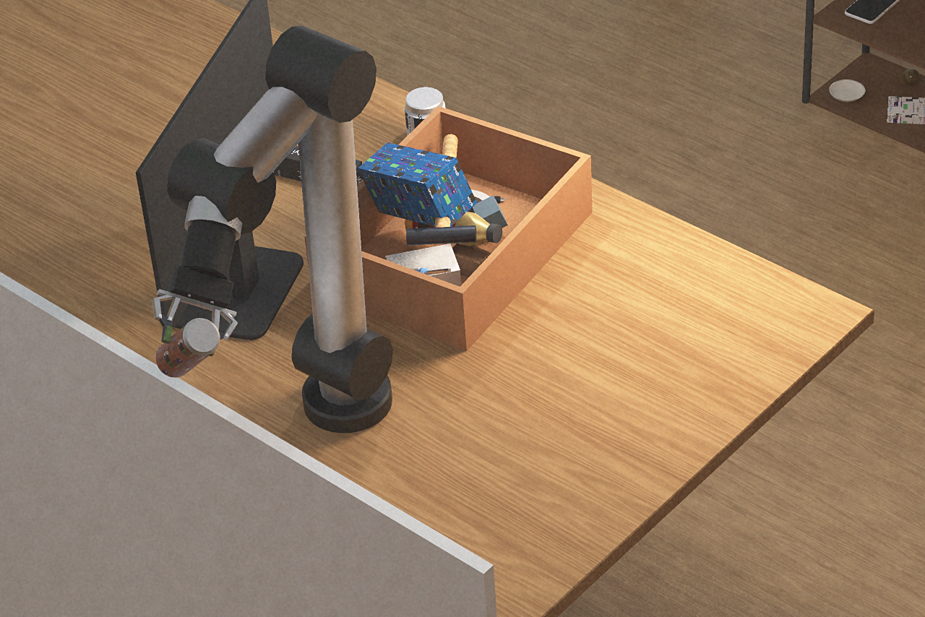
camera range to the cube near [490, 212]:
3.96 meters
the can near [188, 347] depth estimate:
3.26 meters
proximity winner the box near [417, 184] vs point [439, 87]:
the box near [417, 184]
